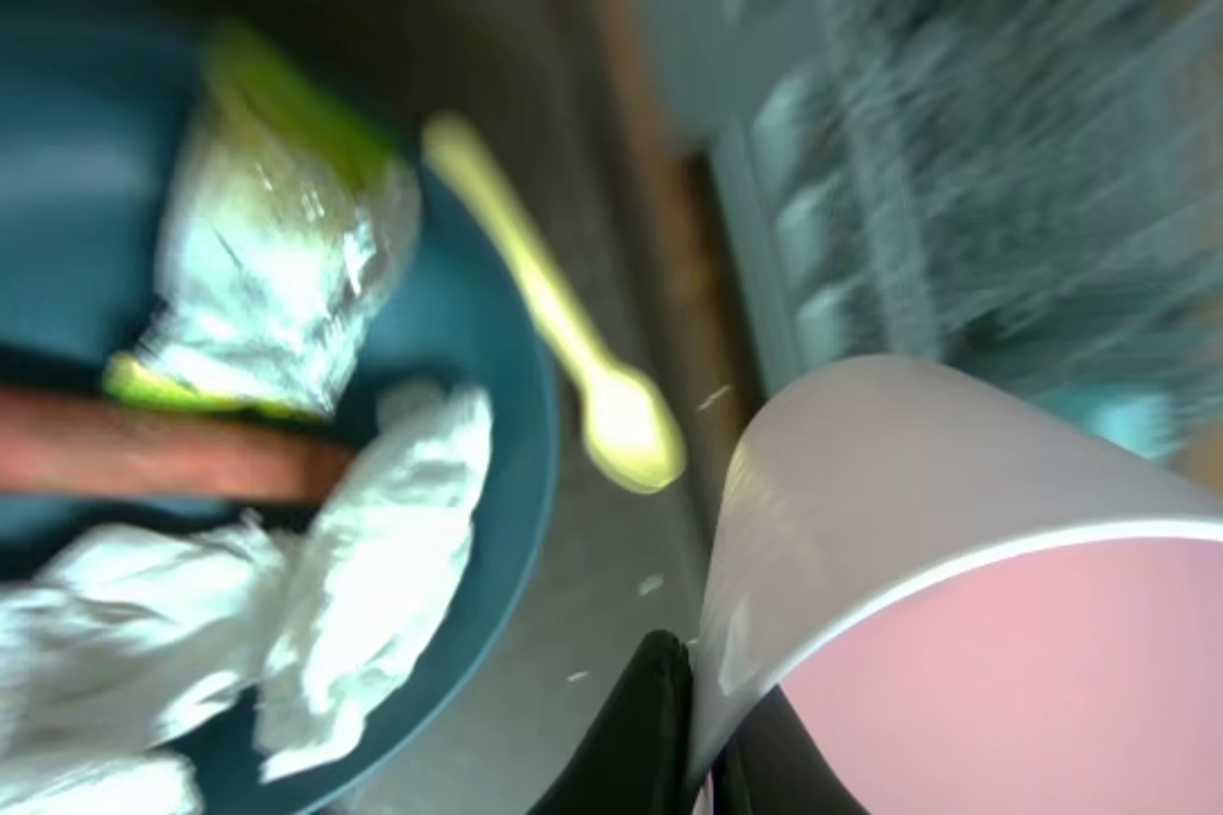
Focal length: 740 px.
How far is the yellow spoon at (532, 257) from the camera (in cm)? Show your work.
Real size ≈ 16.3 cm
Endpoints: (454, 116), (659, 487)
Size in the image = √((659 − 454)² + (487 − 116)²) = 424 px
Depth = focal length × real size / size in the image = 740 × 16.3 / 424 = 28.4 cm
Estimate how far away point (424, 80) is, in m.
0.256
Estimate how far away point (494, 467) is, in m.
0.243
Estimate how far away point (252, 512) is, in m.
0.210
